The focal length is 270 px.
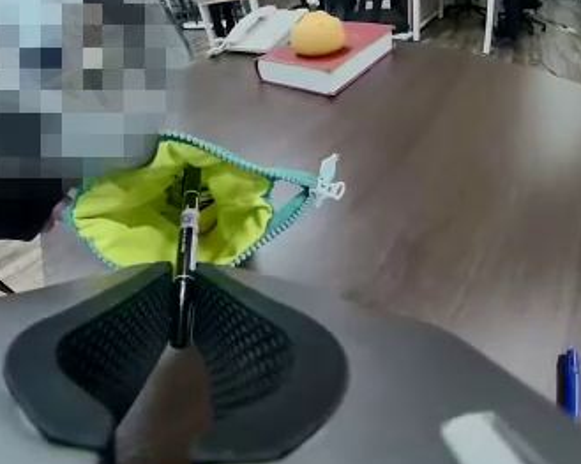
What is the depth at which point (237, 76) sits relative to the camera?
20.01 inches

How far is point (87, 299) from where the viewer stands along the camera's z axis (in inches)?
2.62

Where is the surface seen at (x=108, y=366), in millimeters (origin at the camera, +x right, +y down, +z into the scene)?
(-51, 47, 72)

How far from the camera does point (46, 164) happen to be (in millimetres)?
67

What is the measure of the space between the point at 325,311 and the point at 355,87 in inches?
17.40

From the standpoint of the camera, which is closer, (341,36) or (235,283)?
(235,283)

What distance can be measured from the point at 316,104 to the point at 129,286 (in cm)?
39.9

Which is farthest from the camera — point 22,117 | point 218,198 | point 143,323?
point 218,198

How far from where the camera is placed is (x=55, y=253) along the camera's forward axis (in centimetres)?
24.6

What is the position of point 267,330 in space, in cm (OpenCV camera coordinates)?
(-0.5, 2.8, 7.9)

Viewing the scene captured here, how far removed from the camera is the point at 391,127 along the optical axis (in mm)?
353

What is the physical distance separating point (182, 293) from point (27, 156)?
84 mm

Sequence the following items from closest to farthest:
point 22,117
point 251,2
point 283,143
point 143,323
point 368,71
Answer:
point 22,117 → point 143,323 → point 283,143 → point 368,71 → point 251,2

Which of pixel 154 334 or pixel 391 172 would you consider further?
pixel 391 172

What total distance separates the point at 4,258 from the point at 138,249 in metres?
1.83

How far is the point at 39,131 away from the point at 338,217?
0.25 metres

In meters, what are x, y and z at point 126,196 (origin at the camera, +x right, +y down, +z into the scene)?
(-0.084, -0.014, 0.121)

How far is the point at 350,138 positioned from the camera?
34.6 cm

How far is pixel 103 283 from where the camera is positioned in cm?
7.8

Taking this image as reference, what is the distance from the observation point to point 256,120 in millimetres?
390

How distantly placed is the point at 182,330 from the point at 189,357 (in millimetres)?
105

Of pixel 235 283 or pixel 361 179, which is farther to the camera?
pixel 361 179

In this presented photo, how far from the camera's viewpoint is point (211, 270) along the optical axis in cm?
10.6
